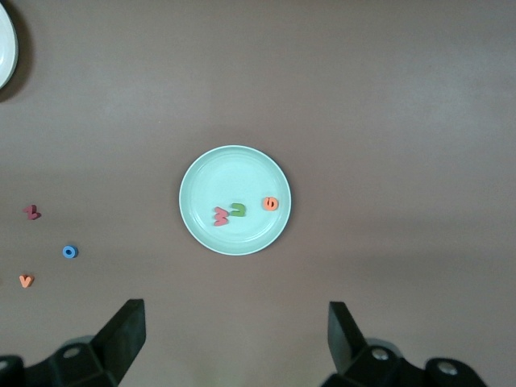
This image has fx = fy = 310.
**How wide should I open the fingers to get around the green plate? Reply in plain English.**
Roughly 20.0cm.

